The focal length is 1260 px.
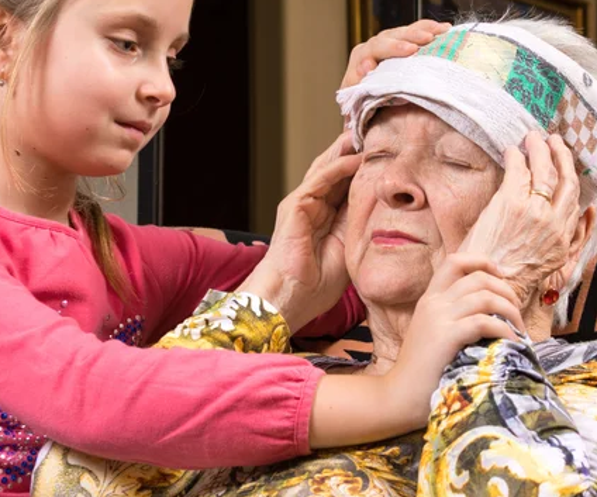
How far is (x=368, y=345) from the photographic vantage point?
6.68 feet

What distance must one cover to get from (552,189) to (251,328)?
408 mm

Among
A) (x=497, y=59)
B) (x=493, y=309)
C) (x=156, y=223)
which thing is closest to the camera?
(x=493, y=309)

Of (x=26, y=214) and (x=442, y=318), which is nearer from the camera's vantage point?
(x=442, y=318)

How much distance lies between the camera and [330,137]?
3965 mm

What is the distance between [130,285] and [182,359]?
50cm

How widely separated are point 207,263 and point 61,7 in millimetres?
520

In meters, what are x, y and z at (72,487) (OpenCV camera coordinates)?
(-0.26, 0.28, 1.47)

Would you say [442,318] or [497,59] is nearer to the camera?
[442,318]

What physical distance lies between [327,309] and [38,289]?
0.43 metres

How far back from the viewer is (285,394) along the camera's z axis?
136 cm

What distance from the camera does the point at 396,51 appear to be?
168 cm

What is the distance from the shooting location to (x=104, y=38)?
5.60ft

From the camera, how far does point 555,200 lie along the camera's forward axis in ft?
4.79

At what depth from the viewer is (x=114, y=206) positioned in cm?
323

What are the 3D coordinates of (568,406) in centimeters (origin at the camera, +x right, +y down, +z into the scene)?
(29, 17, 138)

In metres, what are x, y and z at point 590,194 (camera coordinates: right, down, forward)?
(0.37, -0.07, 1.63)

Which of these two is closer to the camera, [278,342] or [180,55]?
[278,342]

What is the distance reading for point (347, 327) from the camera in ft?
6.73

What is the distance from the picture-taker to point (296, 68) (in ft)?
12.7

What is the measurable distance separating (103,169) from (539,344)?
64 centimetres

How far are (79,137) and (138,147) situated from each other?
0.10 m

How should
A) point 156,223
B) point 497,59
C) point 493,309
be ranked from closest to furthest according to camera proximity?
1. point 493,309
2. point 497,59
3. point 156,223
